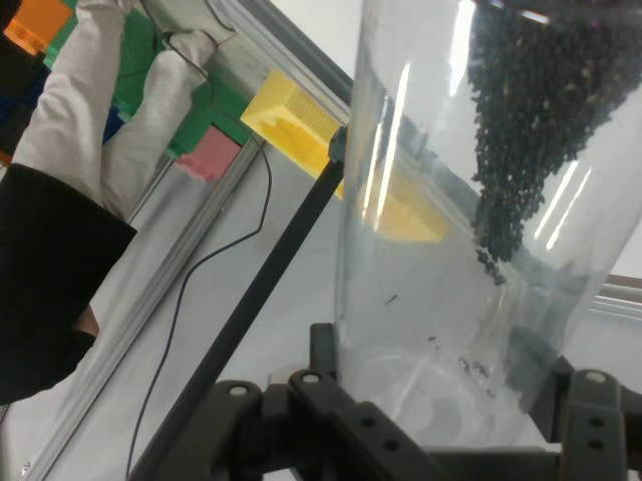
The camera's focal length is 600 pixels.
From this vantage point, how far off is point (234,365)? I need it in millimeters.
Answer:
about 1638mm
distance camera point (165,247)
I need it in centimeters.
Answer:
about 270.7cm
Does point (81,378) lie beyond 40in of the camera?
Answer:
yes
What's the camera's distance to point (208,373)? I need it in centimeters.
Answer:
about 57.1cm
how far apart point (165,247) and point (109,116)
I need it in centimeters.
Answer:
about 62.0cm
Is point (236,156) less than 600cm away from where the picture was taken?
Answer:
yes
